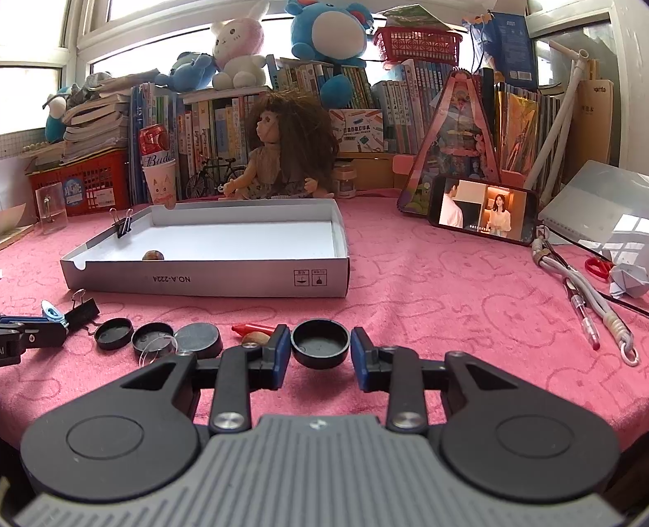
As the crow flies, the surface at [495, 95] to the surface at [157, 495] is 80.2 centimetres.
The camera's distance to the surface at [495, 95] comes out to 55.9 centimetres.
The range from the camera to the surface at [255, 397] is 15.4 centimetres.
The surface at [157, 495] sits 3.3 centimetres from the camera.
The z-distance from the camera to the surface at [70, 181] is 57.7 centimetres.
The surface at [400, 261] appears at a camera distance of 31.8 centimetres.
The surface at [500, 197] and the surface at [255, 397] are 40.3 centimetres apart.
